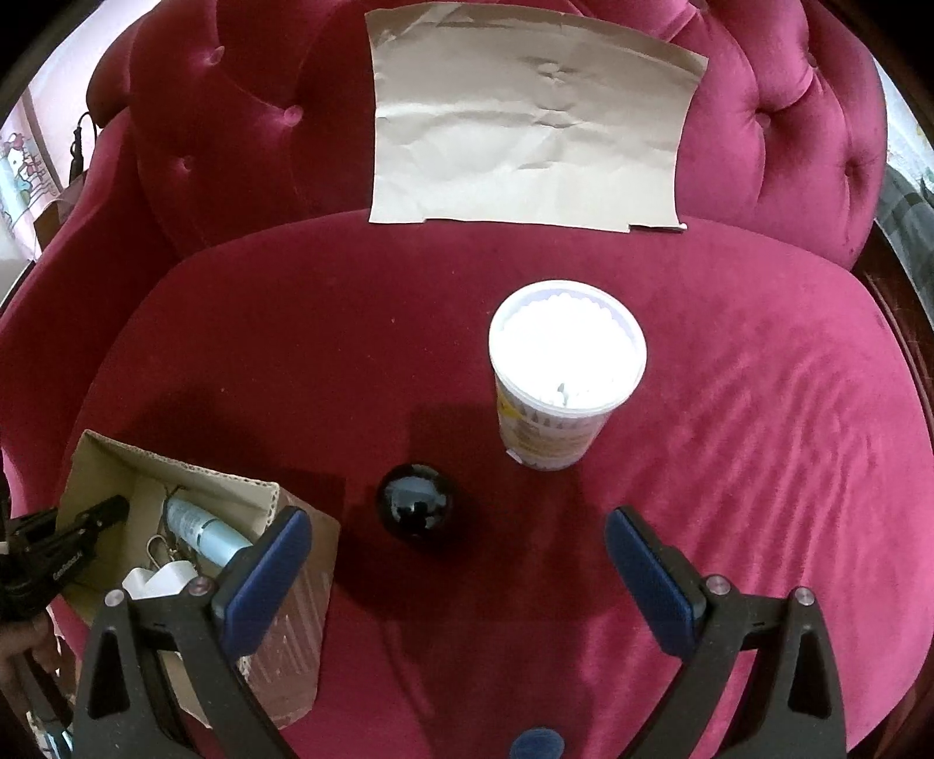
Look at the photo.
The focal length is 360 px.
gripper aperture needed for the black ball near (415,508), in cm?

3.3 cm

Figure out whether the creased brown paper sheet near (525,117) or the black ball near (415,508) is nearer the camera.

The black ball

